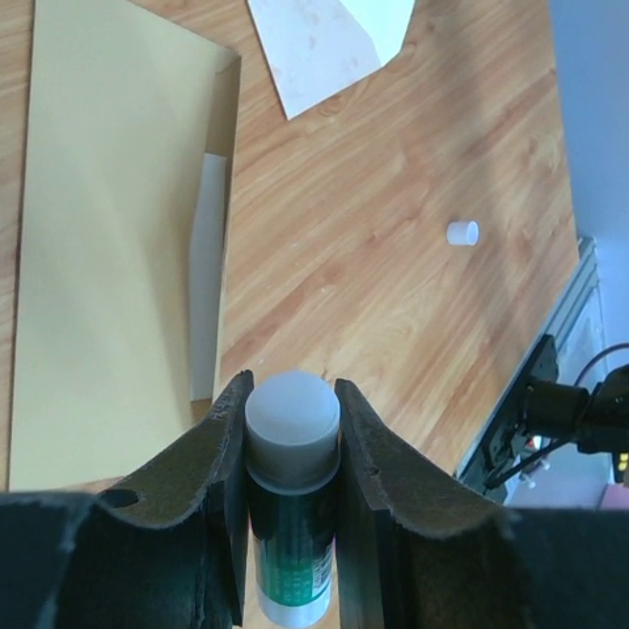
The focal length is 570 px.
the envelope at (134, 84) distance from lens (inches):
10
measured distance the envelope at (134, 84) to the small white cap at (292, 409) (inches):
8
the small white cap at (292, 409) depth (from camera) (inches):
4
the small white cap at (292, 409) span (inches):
1
